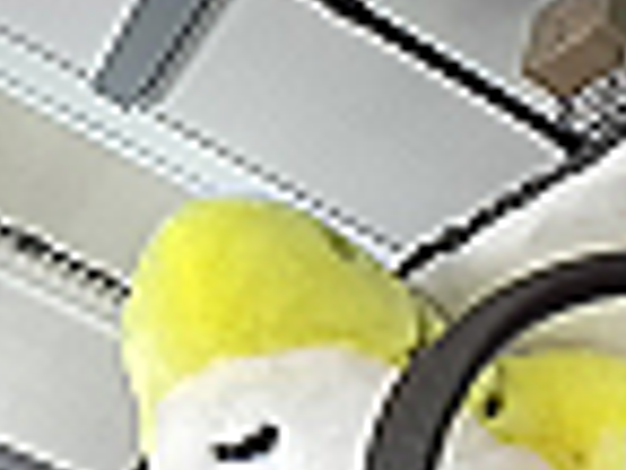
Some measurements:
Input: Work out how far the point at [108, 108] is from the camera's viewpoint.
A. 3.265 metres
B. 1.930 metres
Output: B
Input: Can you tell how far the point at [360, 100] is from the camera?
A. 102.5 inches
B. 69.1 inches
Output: B
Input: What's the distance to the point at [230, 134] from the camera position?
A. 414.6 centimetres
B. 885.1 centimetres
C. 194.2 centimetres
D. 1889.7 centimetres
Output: C
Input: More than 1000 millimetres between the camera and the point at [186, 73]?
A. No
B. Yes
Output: B
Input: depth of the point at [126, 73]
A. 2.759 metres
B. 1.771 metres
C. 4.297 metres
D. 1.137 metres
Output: B
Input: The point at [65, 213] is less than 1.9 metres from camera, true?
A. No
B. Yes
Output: A
